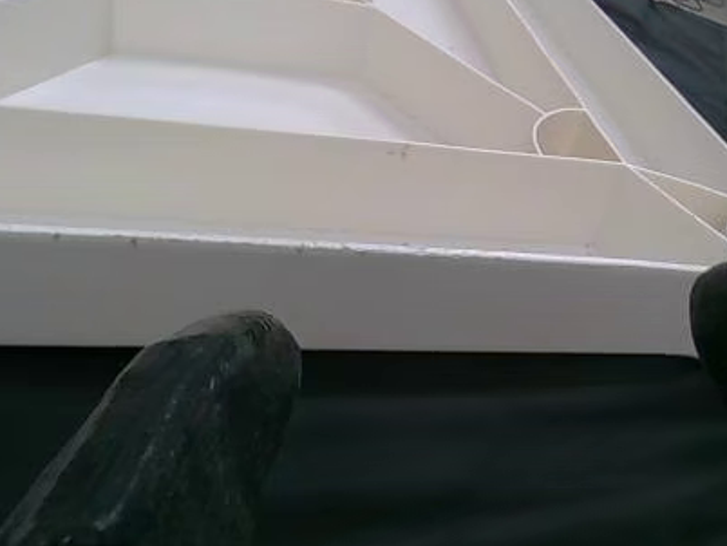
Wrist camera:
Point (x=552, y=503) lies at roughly 15.9 cm from the camera.
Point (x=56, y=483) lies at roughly 6.4 cm from the camera.
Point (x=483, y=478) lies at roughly 15.9 cm from the camera.
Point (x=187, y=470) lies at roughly 6.8 cm from the camera.
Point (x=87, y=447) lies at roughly 6.8 cm from the camera.
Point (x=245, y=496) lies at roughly 8.1 cm from the camera.
